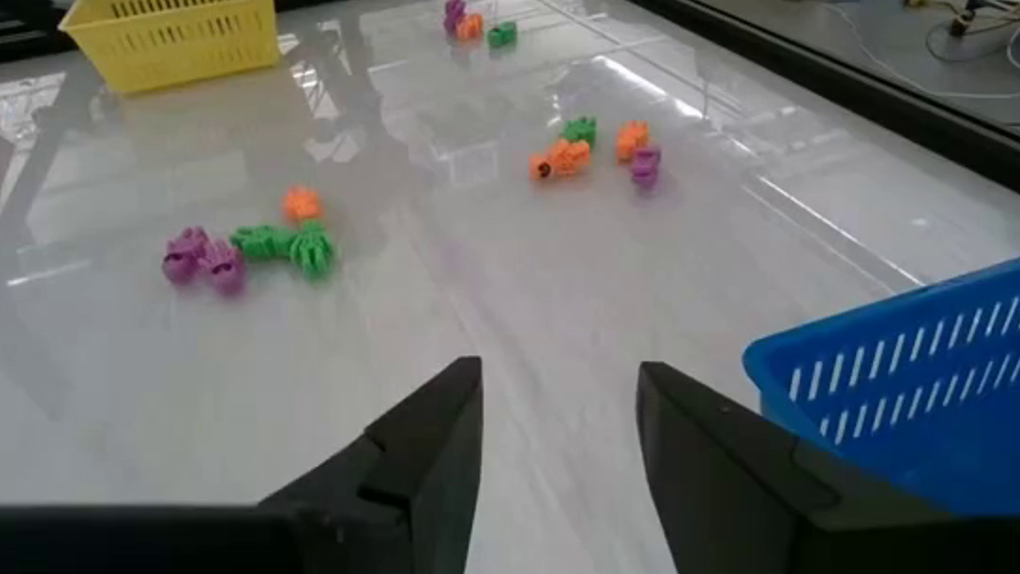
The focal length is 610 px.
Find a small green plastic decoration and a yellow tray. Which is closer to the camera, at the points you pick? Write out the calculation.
Small green plastic decoration: at (266, 241), depth ≈ 37.9 cm
Yellow tray: at (174, 31), depth ≈ 55.5 cm
Compare the depths: 37.9 < 55.5
Closer: small green plastic decoration
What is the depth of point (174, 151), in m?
0.502
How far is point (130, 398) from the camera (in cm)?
31.1
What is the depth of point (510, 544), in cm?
24.7
